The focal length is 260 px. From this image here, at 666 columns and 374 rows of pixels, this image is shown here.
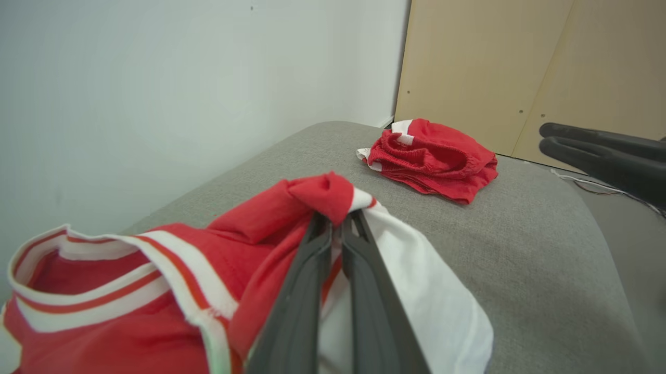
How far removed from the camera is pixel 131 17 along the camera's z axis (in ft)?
1.092

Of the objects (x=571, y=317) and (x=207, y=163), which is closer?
(x=571, y=317)

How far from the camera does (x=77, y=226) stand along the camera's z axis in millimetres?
331

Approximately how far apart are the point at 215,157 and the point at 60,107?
24.6cm

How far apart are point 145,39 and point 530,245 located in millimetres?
590

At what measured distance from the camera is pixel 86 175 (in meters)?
0.330

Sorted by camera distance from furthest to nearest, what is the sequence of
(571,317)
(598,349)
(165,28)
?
(165,28) → (571,317) → (598,349)

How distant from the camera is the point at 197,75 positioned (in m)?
0.441

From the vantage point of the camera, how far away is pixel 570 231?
30.7 cm

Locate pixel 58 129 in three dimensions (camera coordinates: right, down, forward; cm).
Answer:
(-34.1, -8.7, 29.3)

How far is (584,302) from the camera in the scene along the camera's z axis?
0.725ft

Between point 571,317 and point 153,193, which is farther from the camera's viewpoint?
point 153,193

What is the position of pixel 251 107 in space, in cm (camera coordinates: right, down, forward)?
(-18.5, -20.9, 56.8)

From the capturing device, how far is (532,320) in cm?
20.7

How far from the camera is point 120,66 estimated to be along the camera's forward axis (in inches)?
13.26

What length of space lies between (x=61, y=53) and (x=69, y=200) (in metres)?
0.183

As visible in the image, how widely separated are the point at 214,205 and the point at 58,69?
24.8cm

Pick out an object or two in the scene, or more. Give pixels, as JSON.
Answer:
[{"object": "jersey", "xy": [249, 228]}, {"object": "wooden panel", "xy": [521, 67]}]
